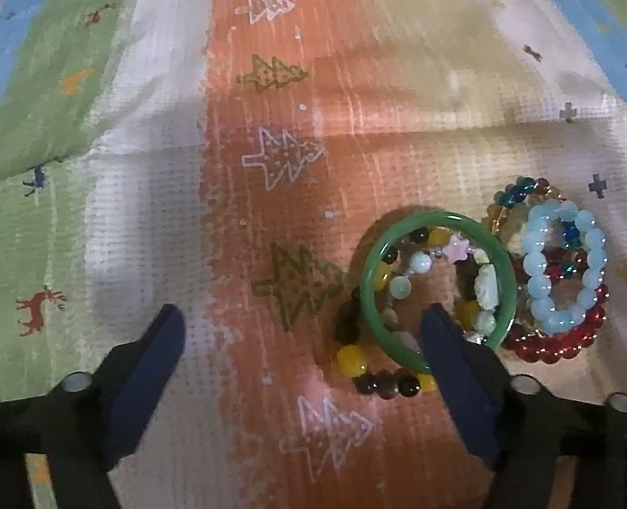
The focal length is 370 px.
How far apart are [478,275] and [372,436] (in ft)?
0.282

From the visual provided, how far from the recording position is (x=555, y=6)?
235 mm

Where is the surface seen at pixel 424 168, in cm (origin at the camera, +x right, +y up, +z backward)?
(5.8, 4.3, -18.2)

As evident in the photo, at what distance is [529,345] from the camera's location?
0.512ft

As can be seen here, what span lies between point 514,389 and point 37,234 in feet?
0.729

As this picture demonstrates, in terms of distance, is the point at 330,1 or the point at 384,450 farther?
the point at 330,1

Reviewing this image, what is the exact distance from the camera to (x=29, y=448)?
0.180ft

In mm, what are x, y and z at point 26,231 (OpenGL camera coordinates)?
(-162, 8, -165)

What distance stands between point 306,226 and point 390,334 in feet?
0.203

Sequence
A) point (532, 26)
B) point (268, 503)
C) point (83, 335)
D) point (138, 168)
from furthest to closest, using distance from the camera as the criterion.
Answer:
point (532, 26) → point (138, 168) → point (83, 335) → point (268, 503)

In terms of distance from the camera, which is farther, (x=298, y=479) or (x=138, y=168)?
(x=138, y=168)

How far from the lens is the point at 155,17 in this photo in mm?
217

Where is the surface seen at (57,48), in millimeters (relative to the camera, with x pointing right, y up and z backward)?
(-206, 160, -211)

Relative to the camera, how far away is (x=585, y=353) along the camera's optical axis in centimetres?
15.6

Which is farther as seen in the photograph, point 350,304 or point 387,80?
point 387,80

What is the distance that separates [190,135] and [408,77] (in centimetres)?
13.2

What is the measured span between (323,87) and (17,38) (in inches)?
11.90

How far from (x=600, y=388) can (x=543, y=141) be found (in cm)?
14.9

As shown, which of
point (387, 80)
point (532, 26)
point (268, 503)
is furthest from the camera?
point (532, 26)

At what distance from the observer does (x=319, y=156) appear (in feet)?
0.601

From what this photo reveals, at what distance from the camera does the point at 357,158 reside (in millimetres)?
183

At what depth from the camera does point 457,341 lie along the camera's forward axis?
94 mm

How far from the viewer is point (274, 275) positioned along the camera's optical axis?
16.5 centimetres
